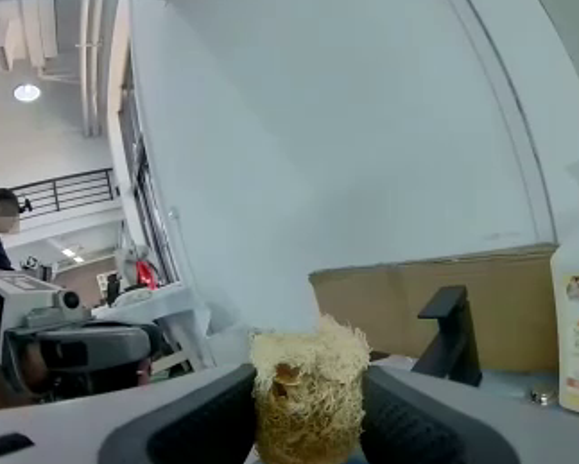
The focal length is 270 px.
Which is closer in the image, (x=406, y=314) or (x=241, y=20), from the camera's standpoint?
(x=406, y=314)

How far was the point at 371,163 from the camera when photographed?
548 millimetres

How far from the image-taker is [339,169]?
24.63 inches

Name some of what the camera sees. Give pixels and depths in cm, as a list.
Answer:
- scrubber [307, 389]: 8.6 cm

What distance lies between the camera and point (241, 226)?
110.1 cm

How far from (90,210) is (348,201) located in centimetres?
744.3

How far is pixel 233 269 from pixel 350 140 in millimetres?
869

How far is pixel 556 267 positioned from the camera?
0.697ft

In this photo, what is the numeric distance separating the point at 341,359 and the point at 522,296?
412mm

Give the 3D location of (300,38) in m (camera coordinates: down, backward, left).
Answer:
(-0.513, -0.629, -0.020)

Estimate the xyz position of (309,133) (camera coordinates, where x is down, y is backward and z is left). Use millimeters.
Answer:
(-258, -681, -49)

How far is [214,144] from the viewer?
45.30 inches

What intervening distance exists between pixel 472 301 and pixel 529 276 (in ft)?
0.356

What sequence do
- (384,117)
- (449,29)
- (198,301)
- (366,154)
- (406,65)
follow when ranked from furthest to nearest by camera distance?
(198,301) > (366,154) > (384,117) > (406,65) > (449,29)

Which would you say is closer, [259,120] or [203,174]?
[259,120]

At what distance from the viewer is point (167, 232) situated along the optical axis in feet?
7.090

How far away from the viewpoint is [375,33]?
0.465 meters

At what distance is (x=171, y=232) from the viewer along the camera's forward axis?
208.4 centimetres
